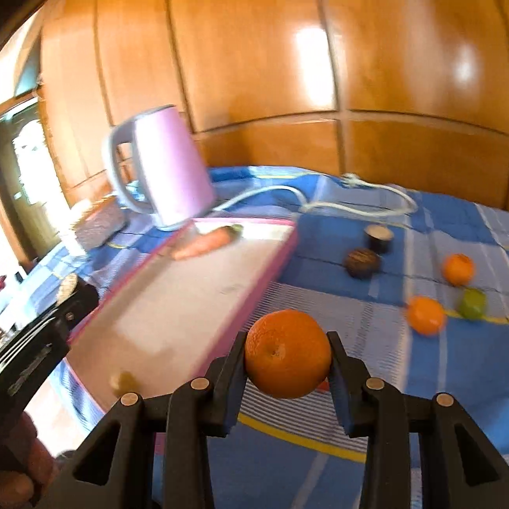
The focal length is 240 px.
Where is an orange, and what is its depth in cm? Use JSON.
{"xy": [288, 349], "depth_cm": 9.2}
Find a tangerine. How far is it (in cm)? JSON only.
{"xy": [458, 269], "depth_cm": 22.2}
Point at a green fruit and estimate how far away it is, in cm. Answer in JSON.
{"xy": [473, 304], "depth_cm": 18.6}
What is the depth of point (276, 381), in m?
0.089
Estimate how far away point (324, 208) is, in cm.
37.8
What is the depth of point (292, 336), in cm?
9.6
